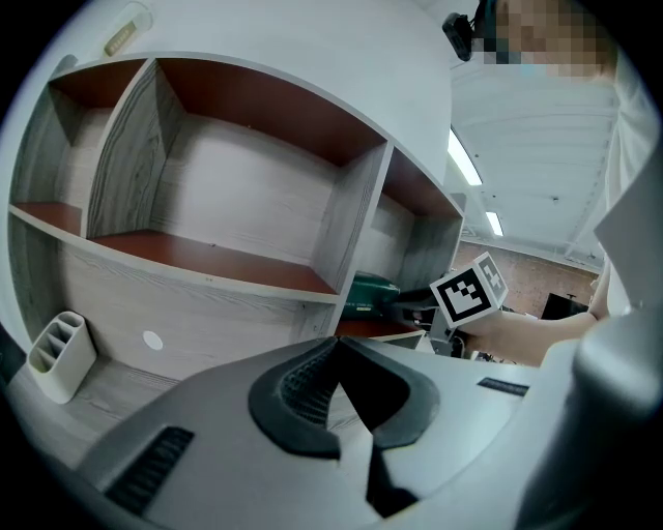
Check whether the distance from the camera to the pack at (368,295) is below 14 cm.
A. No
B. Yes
A

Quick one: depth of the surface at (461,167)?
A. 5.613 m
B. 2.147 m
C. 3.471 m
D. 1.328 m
D

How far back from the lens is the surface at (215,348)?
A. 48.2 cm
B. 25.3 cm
B

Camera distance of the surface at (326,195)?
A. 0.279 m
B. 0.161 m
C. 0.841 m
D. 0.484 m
A

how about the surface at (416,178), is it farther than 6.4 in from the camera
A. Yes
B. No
A

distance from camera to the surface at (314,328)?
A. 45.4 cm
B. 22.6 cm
B

